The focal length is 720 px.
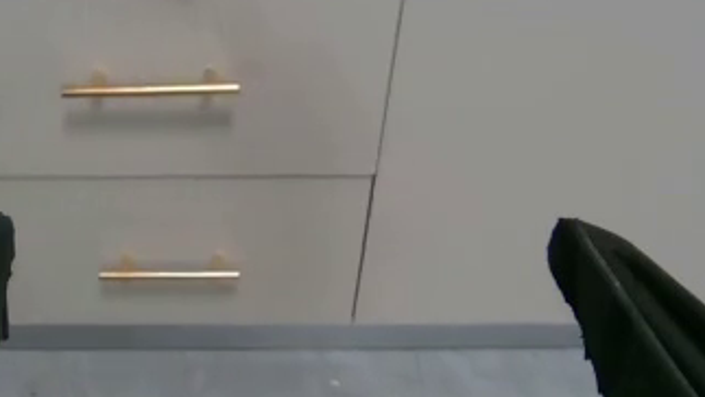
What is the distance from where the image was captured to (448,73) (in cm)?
65.7

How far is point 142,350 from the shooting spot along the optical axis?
837 millimetres

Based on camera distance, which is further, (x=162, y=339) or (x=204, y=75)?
(x=162, y=339)

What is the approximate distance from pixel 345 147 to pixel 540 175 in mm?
201

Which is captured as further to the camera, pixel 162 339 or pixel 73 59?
pixel 162 339

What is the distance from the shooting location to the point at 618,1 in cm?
63.3

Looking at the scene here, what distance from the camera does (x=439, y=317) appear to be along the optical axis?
0.901m

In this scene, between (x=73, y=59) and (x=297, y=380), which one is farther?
(x=297, y=380)

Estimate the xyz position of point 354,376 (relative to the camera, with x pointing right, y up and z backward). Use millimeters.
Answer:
(0, -208, -843)

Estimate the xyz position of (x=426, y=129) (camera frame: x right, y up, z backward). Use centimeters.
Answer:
(6.5, 6.4, -69.9)

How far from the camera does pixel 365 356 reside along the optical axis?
86.7 centimetres

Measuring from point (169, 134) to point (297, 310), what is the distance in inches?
11.89

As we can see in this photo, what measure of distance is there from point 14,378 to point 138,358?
0.490ft

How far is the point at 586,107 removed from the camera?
0.704m

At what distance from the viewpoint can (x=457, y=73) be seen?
65.8cm

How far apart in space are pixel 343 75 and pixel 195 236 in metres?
0.246

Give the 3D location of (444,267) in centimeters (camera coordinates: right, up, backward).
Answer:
(9.9, -7.8, -83.6)

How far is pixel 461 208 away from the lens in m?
0.774

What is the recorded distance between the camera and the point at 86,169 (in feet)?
2.228

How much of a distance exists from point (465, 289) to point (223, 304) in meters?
0.283

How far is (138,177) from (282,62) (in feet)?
0.623
